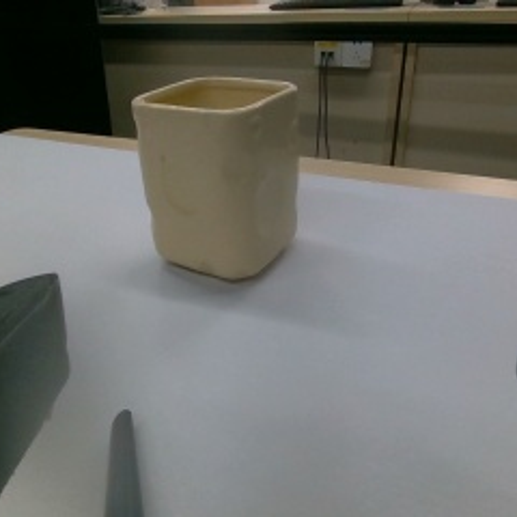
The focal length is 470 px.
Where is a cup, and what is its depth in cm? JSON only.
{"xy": [218, 175], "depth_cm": 25.5}
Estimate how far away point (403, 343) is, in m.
0.241
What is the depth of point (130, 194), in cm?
42.9
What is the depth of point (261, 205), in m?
0.275
